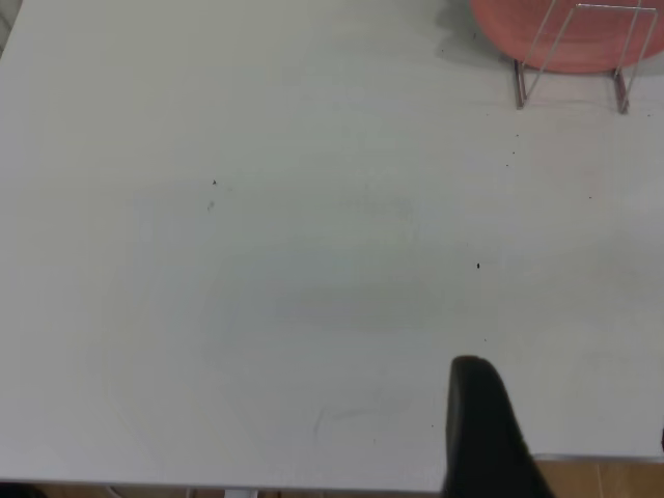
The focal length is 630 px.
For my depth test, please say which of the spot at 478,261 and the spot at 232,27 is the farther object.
the spot at 232,27

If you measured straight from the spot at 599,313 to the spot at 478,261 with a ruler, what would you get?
~9.0 cm

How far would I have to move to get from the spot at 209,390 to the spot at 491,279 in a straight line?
~21.6 cm

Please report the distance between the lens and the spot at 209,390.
~43.4 cm

